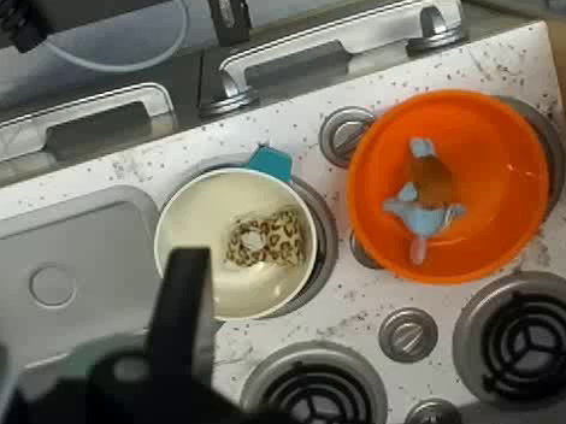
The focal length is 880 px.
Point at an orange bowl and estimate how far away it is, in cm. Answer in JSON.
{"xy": [511, 174], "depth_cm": 68.9}
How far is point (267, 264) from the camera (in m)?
0.726
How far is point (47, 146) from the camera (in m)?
0.860
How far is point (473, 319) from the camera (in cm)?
77.6
